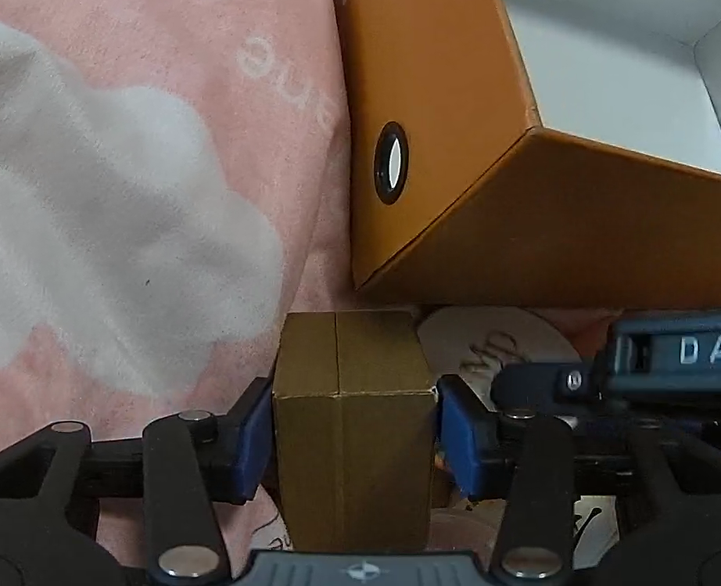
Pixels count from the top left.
Input: Let me know the depth of the orange box at (439, 83). (Unit: centimetres)
Output: The depth at the orange box at (439, 83) is 14.8 cm.
Input: pixel (44, 404) or pixel (290, 524) nearer to camera
Output: Pixel (44, 404) and pixel (290, 524) differ in depth, and the closer of them is pixel (44, 404).
Input: How far is pixel (719, 86) from me, looking through this camera, in centimetres?
Output: The estimated depth of pixel (719, 86) from the camera is 35.0 cm.
Input: Straight-line distance, pixel (44, 404) to the orange box at (439, 83), in centimetres?
Output: The 3D distance between pixel (44, 404) and the orange box at (439, 83) comes to 12.5 cm.
Input: What distance separates pixel (45, 382) from the camera, in centimetres?
Output: Measured from the camera, pixel (45, 382) is 11.2 cm away.
Input: nearer the camera? pixel (328, 5) or pixel (114, 210)
Output: Comparing how far pixel (328, 5) and pixel (114, 210) are from the camera, the nearer is pixel (114, 210).
